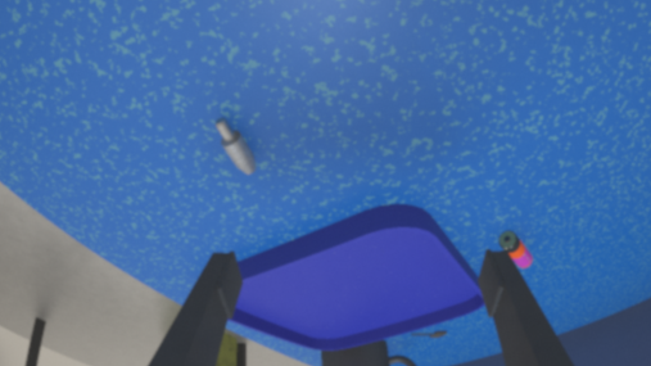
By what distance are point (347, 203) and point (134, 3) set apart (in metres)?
0.152

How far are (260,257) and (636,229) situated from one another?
34.6 centimetres

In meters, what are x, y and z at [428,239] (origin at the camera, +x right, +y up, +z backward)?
(0.069, -0.038, -0.248)

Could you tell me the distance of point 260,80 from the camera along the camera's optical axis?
0.150 metres

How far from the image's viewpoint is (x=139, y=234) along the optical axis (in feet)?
0.770

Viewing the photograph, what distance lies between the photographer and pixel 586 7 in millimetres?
120

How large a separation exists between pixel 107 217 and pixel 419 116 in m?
0.200

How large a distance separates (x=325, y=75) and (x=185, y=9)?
61 millimetres

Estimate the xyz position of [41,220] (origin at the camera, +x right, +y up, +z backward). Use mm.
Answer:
(-1297, -172, -1389)

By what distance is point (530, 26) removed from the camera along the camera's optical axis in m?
0.130

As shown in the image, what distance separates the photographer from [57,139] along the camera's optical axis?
165mm

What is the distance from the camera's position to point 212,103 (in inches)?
6.20

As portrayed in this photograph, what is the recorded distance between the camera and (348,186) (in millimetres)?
205

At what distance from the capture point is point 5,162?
0.573ft

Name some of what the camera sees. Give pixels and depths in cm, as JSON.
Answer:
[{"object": "battery", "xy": [515, 248], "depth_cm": 24.7}, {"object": "plug", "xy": [236, 147], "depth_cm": 16.5}, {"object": "key", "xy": [430, 334], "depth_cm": 43.3}, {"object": "tray", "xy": [357, 281], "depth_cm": 29.2}]
